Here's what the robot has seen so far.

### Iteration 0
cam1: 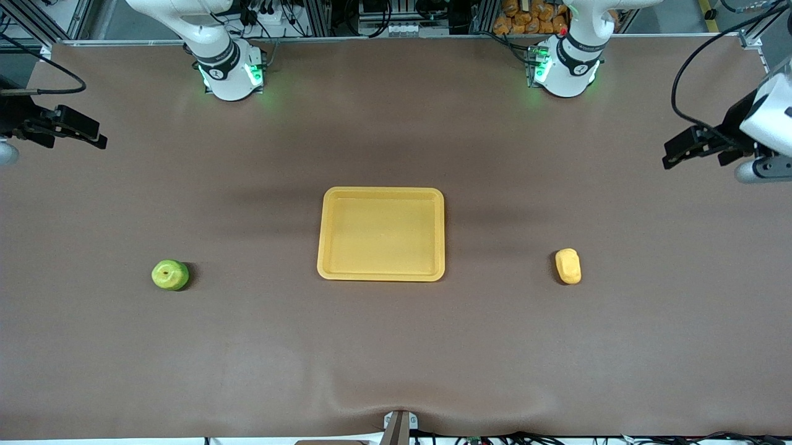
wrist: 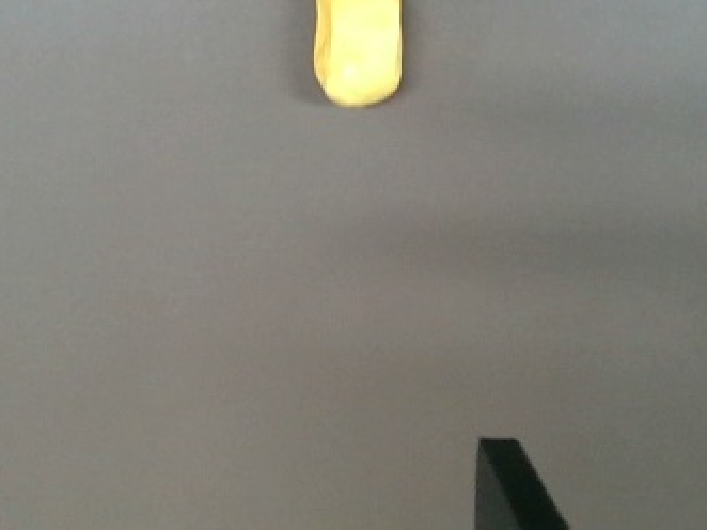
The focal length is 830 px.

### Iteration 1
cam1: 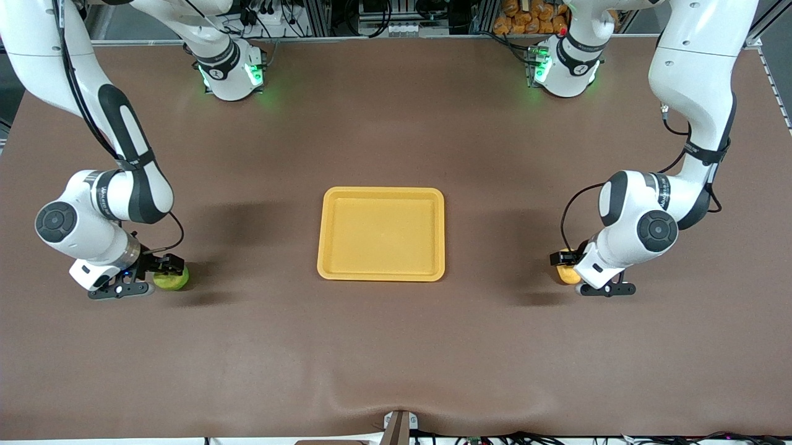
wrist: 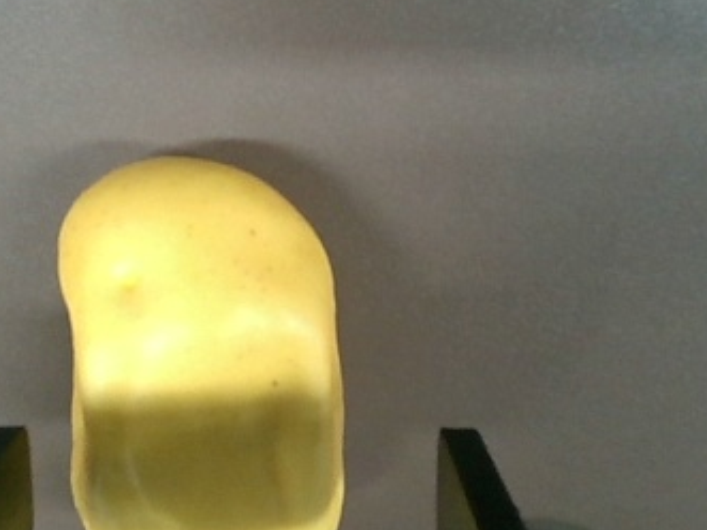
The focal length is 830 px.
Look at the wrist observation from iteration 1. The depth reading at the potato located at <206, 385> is 149 millimetres.
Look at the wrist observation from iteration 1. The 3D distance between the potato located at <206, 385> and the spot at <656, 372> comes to 108 millimetres.
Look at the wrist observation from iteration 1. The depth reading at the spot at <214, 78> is 165 millimetres.
